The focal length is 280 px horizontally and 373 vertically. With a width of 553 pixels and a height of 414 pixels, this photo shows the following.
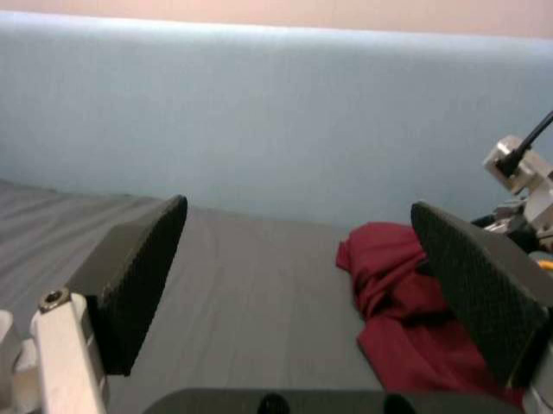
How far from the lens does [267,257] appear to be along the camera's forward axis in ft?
1.547

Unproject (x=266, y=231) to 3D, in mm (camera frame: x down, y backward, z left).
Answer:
(34, -529, 14)

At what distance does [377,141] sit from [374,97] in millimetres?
59

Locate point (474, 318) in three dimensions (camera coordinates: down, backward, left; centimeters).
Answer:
(2.6, -8.8, -6.4)

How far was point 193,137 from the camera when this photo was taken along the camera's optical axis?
530mm

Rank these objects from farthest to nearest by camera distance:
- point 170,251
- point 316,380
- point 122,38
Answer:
1. point 122,38
2. point 316,380
3. point 170,251

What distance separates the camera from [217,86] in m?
0.492

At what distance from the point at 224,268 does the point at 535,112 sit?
1.722ft

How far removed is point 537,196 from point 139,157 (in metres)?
0.606

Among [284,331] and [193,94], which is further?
[193,94]

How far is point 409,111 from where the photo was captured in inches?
18.29

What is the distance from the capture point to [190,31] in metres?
0.474

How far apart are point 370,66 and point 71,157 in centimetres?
59.7

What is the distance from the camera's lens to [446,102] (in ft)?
1.483

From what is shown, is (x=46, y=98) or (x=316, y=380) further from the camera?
(x=46, y=98)

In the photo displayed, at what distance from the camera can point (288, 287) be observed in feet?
1.387

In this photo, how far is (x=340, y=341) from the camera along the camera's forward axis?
0.354m

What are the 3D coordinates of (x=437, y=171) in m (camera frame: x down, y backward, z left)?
(-0.049, -0.493, -0.290)

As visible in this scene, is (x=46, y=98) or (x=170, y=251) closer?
(x=170, y=251)

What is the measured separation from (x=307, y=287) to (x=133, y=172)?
0.397m

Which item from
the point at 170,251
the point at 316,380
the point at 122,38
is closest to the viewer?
the point at 170,251

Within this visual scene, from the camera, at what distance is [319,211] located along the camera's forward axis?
0.551 meters
